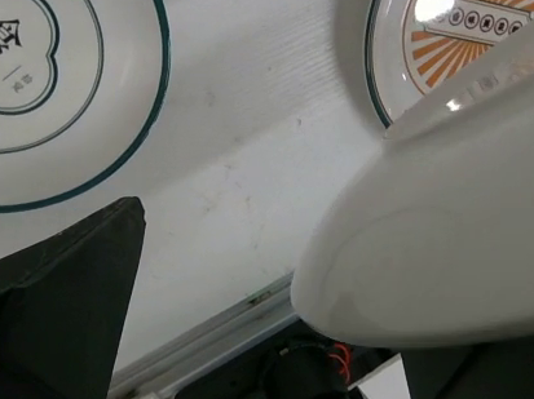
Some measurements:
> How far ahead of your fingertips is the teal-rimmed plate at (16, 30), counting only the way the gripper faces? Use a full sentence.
The remaining forward travel before the fingers are even with the teal-rimmed plate at (16, 30) is 13.2 cm.
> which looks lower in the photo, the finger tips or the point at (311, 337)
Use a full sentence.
In the photo, the point at (311, 337) appears lower than the finger tips.
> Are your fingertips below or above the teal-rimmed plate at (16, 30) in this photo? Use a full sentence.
In the photo, the fingertips are below the teal-rimmed plate at (16, 30).
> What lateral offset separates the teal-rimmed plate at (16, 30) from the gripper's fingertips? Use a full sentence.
Measured left/right from the fingertips, the teal-rimmed plate at (16, 30) sits 12.8 cm left.
